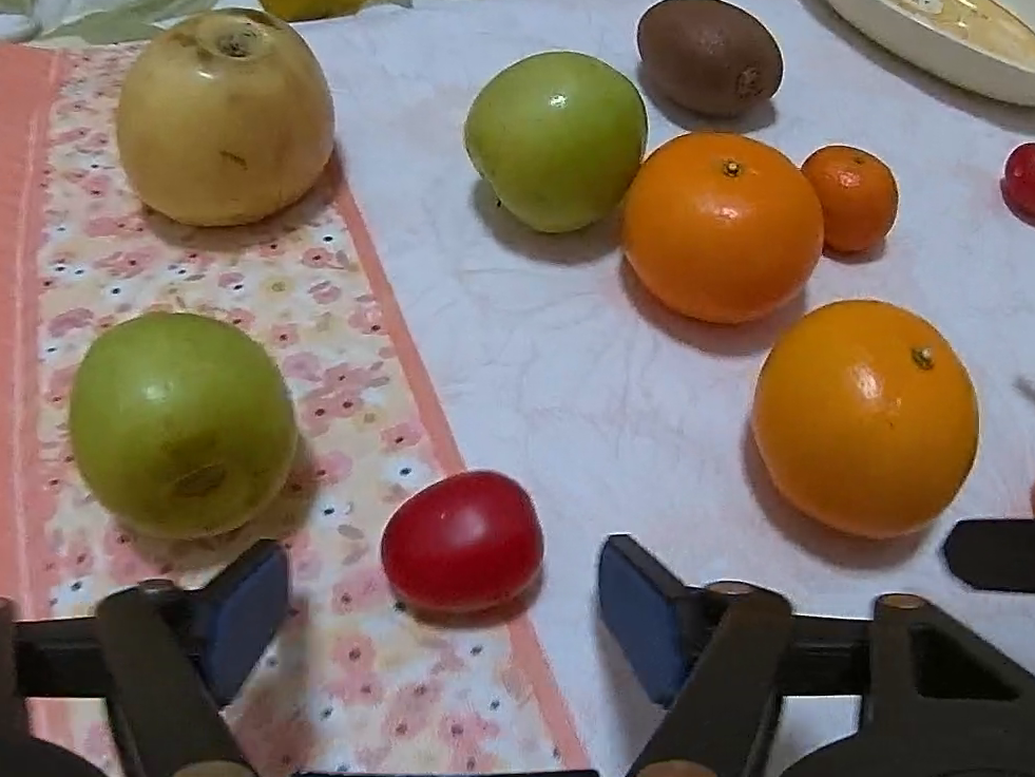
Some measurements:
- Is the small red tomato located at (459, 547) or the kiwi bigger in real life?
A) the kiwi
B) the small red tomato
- A) the kiwi
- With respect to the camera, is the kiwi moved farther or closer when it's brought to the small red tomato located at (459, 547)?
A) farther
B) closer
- B) closer
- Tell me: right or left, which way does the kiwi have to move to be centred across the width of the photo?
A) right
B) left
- B) left
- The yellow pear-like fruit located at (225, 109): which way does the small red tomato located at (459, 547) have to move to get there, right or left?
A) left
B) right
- A) left
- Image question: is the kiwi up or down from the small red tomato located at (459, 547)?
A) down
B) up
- B) up
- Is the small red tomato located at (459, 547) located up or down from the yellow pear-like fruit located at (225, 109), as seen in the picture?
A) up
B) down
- B) down
